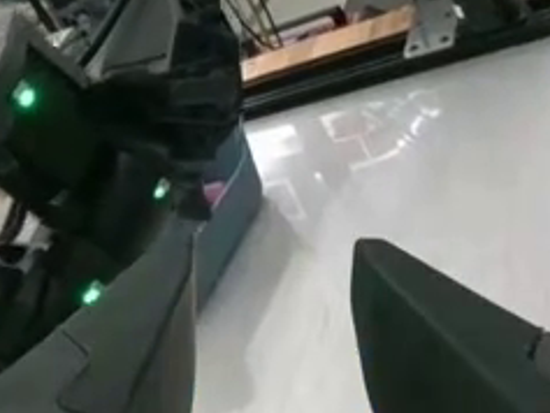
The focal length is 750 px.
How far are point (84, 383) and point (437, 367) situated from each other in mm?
35

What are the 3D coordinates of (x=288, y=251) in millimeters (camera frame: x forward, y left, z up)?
(599, -9, -34)

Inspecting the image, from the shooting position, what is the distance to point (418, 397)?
84mm

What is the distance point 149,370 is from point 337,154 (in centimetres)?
62.2

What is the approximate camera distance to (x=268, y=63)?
2.963 ft

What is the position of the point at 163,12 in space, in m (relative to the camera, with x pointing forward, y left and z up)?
(0.377, 0.058, 0.100)

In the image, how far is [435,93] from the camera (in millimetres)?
690

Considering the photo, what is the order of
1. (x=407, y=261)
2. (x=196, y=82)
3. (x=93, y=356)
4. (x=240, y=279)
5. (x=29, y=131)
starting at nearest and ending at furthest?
(x=93, y=356) → (x=407, y=261) → (x=29, y=131) → (x=196, y=82) → (x=240, y=279)

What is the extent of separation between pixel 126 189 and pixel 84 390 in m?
0.290

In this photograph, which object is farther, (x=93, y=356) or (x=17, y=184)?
(x=17, y=184)

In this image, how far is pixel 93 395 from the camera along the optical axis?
0.205ft

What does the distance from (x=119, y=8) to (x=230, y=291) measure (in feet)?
0.859

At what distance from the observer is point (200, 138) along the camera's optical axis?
37.8 centimetres

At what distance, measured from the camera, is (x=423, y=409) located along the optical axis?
3.27 inches

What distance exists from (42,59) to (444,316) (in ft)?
0.921

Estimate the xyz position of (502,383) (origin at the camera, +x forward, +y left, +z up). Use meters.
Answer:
(0.067, -0.019, -0.015)

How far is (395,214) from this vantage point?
57.8 cm

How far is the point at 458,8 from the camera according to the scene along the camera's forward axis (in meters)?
0.736

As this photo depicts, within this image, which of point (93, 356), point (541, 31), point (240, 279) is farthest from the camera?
point (541, 31)

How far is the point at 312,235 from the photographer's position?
602 millimetres

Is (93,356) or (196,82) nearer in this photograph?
(93,356)

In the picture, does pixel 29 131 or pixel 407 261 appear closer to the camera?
pixel 407 261

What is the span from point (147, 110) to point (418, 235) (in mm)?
258
